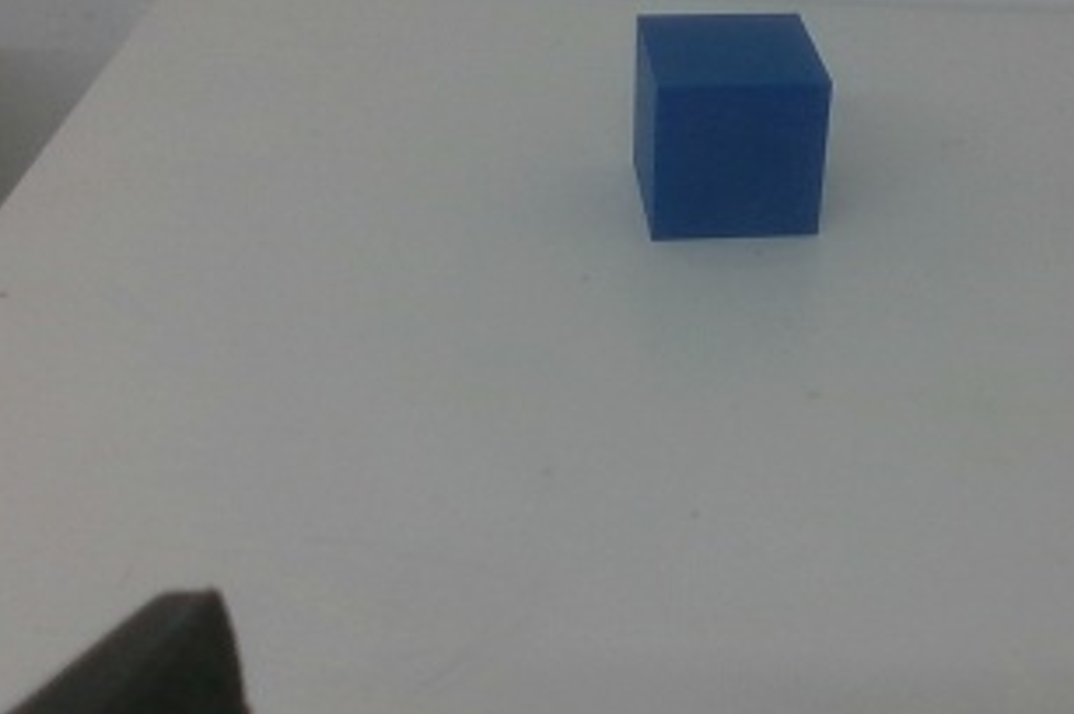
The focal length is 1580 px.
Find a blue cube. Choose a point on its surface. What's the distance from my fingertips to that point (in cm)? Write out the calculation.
Where the fingertips would meet: at (742, 696), depth ~ 11.9 cm
Blue cube: at (732, 78), depth ~ 44.5 cm
Forward = object depth - fingertip depth = 44.5 - 11.9 = 32.6 cm
Right of the fingertips ~ 0.8 cm
Down from the fingertips ~ -8.9 cm
Distance = sqrt(forward**2 + right**2 + down**2) = sqrt(32.6**2 + 0.8**2 + (-8.9)**2) = 33.8 cm
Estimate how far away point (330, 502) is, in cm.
37.4
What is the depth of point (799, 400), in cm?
41.1
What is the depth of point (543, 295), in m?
0.450
